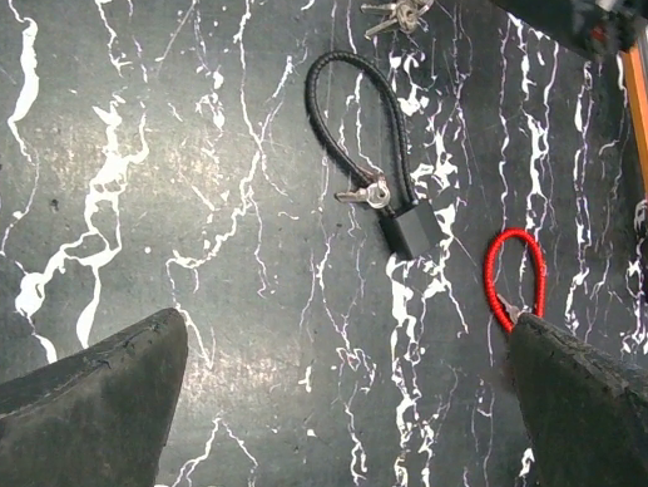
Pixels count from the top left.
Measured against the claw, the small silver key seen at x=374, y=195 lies right.
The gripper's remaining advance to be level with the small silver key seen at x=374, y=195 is 6.8 in.
